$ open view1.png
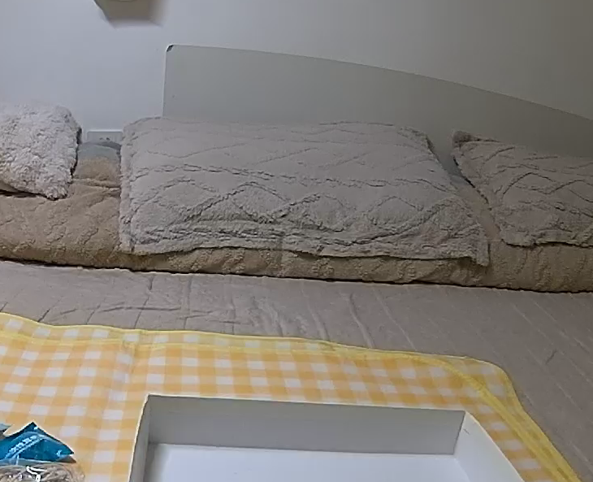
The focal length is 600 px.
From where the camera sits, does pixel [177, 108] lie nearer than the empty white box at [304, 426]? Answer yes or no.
No.
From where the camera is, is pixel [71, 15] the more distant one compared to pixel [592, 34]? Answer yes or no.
No.
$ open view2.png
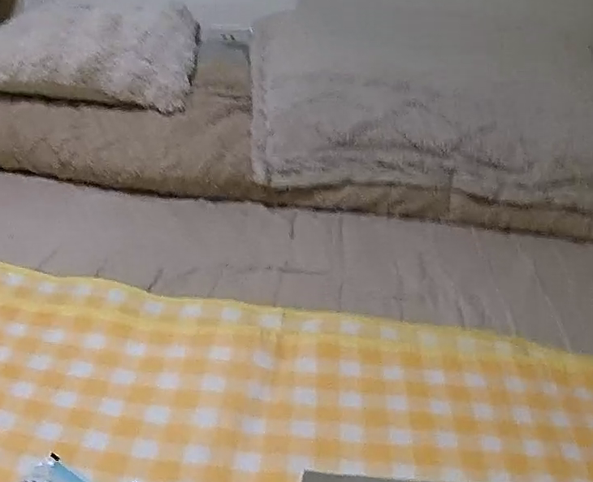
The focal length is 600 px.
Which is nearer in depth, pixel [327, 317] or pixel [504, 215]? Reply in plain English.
I'd say pixel [327, 317].
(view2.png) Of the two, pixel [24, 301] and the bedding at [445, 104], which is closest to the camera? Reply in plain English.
Going with pixel [24, 301].
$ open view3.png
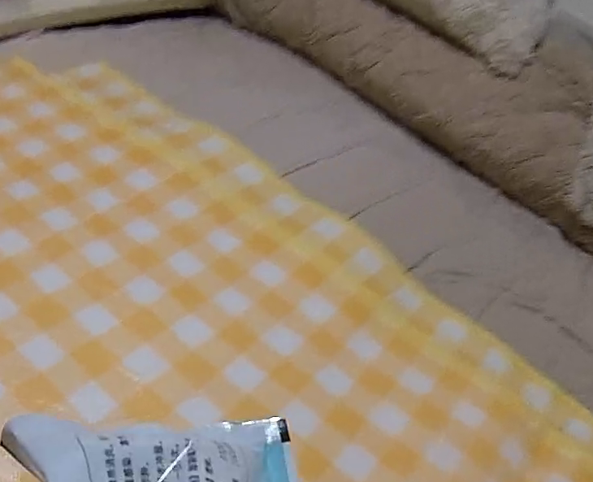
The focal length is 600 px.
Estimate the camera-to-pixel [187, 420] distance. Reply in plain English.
I'd say 1.0 ft.
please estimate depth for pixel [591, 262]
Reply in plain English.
Somewhere near 2.1 ft.
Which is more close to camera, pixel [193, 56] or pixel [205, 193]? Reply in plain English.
Pixel [205, 193] is nearer.
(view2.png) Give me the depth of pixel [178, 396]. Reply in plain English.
That's 1.6 ft.
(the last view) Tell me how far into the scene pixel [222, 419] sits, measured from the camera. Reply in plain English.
That's 1.0 ft.
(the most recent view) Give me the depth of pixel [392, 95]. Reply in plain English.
Somewhere near 2.3 ft.
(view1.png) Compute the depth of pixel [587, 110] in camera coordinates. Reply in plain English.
It's roughly 5.2 ft from the lens.
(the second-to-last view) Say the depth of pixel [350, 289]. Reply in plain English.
The depth is 2.2 ft.
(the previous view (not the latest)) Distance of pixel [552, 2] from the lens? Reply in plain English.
3.7 ft, roughly.
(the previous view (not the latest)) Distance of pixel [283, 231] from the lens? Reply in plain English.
The camera is 2.6 ft from pixel [283, 231].
